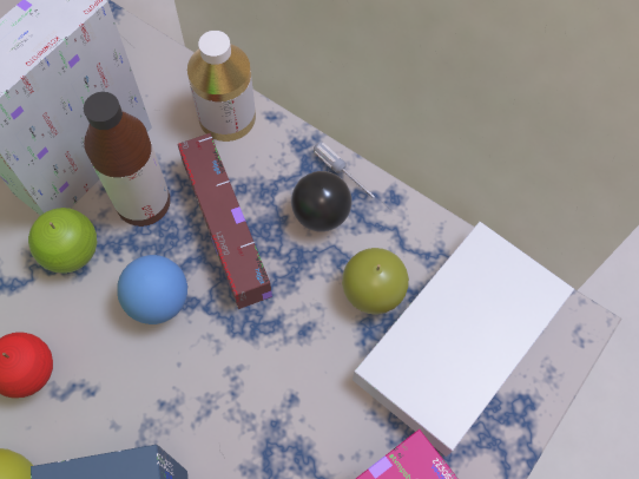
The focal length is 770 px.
**Question:** Of the box @ [41, 90] and the bottle @ [222, 87], which is a longer way from the camera?
**Answer:** The bottle

**Question:** How much farther off is point [585, 100] than the screwdriver @ [335, 163] in centimeters?
**Answer:** 28.2 centimetres

**Question:** Checking: how far is point [367, 443] from my camera right now in centimeters?
**Answer:** 71.6 centimetres

